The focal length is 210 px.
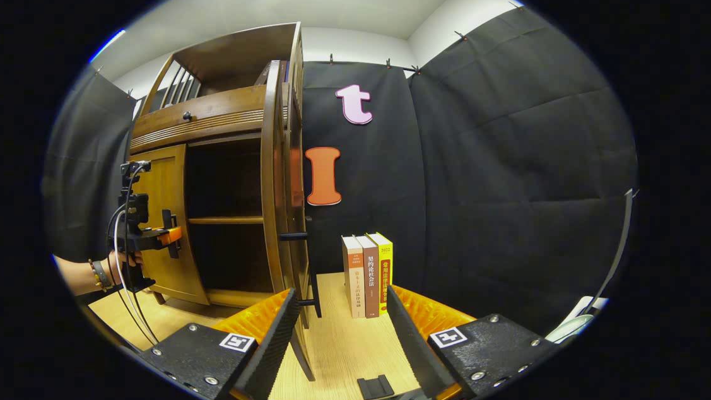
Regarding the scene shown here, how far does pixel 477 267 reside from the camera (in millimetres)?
764

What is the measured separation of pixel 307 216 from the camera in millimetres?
944

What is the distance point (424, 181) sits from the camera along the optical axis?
1.065m

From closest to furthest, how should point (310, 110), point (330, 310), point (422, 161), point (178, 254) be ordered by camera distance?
point (178, 254)
point (330, 310)
point (310, 110)
point (422, 161)

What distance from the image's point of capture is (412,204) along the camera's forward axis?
3.457 ft

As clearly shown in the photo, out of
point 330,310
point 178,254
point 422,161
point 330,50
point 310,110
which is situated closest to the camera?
point 178,254

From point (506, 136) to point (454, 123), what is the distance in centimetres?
31.4

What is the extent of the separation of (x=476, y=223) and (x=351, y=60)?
133.3 centimetres

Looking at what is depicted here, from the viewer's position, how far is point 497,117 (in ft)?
2.101

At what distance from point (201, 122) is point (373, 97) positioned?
92.9 centimetres

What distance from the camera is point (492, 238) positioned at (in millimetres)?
714

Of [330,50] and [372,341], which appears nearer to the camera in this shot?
[372,341]

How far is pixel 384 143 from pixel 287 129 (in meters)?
0.691

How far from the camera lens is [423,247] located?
1.060 metres

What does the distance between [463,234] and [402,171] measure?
1.588 feet

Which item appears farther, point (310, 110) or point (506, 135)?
point (310, 110)

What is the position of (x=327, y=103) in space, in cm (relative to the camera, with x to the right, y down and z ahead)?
(-14.4, -59.4, 96.7)

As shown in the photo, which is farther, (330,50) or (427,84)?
(330,50)

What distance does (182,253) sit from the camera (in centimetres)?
38.7

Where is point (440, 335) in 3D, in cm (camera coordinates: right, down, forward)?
(4.0, 7.0, 6.7)

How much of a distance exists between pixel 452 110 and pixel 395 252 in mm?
911

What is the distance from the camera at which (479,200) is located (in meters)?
0.789

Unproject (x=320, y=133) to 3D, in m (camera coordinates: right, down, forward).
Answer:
(-0.175, -0.383, 0.960)
